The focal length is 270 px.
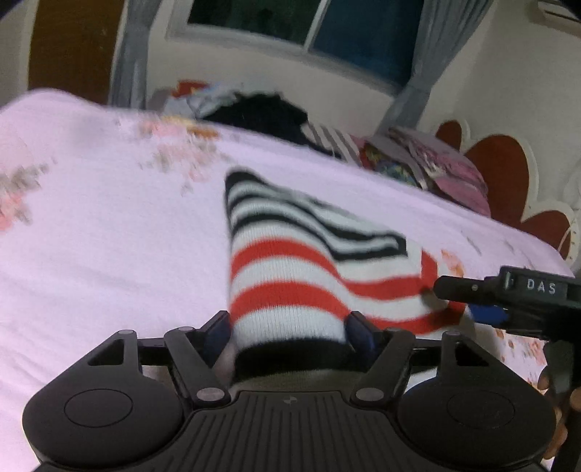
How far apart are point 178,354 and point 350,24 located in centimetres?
193.8

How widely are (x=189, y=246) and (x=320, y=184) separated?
22.0 centimetres

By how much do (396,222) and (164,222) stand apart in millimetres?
304

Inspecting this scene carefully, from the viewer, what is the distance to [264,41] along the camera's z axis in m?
1.281

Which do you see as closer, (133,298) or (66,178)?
(133,298)

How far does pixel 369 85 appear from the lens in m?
1.542

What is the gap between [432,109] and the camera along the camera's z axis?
1.630 m

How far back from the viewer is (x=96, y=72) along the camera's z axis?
3.466 ft

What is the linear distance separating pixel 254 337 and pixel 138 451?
8.7 cm

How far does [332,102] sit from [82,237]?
176.4cm

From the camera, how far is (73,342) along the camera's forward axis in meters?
0.122

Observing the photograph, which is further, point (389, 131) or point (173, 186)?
point (389, 131)

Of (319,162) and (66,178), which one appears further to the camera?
(319,162)

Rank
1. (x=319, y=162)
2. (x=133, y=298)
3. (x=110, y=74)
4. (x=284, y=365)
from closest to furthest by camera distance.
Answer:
1. (x=284, y=365)
2. (x=133, y=298)
3. (x=319, y=162)
4. (x=110, y=74)

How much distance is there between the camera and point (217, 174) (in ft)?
1.000

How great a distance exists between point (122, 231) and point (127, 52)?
61.75 inches

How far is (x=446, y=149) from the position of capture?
108.7 centimetres

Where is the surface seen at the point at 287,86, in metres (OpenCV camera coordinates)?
(-0.033, -1.031, 1.474)

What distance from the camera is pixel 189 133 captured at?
35.0cm

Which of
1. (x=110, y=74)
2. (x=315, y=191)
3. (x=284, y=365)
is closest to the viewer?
(x=284, y=365)

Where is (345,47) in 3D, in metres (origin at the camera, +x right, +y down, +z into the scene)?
(0.347, -1.330, 1.373)

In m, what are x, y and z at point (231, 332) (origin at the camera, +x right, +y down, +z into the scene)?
(-0.032, 0.042, 0.137)

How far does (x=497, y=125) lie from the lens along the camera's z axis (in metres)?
1.184
